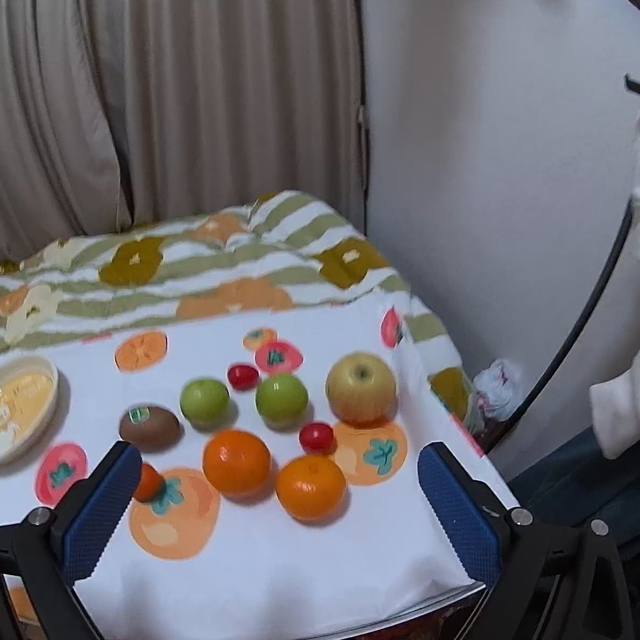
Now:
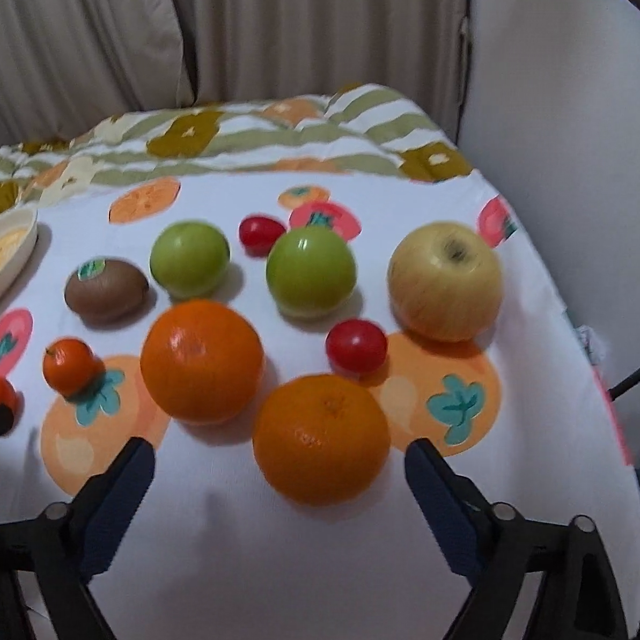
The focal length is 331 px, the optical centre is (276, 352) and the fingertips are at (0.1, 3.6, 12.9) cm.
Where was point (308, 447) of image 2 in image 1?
[308, 490]
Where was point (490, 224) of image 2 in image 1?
[388, 332]
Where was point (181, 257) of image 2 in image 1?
[204, 404]
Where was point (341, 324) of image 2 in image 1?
[305, 427]
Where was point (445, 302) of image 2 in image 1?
[360, 402]
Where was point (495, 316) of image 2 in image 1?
[395, 398]
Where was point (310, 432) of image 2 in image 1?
[307, 484]
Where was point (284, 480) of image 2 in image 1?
[300, 509]
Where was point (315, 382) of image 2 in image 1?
[300, 460]
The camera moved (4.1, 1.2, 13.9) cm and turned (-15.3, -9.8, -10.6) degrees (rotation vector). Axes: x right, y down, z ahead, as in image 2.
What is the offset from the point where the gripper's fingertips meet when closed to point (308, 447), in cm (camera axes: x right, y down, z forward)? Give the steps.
In image 1: (308, 490)
Lens distortion: too large to triangulate
Estimated depth ≈ 11.7 cm
Right of the camera ≈ 1.2 cm
Down from the camera ≈ 3.5 cm
From the fingertips = (right, down, depth) - fingertips = (1.2, 3.5, 11.7) - (0.1, 3.6, 12.9) = (1.1, -0.1, -1.2) cm
Between the fingers? yes
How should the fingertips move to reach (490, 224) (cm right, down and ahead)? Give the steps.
In image 1: (388, 332)
Lens distortion: too large to triangulate
Estimated depth ≈ 22.6 cm
Right of the camera ≈ 18.5 cm
Down from the camera ≈ -11.0 cm
From the fingertips = (right, down, depth) - fingertips = (18.5, -11.0, 22.6) - (0.1, 3.6, 12.9) = (18.4, -14.6, 9.7) cm
Between the fingers? no
